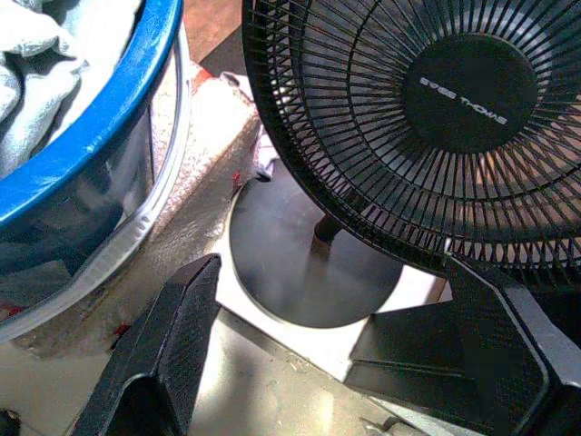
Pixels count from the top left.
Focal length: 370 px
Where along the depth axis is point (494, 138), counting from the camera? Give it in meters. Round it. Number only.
0.23
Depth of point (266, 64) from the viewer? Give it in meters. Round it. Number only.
0.27
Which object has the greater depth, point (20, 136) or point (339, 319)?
point (339, 319)
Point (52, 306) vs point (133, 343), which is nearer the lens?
point (133, 343)
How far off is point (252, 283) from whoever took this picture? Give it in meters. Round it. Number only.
0.64
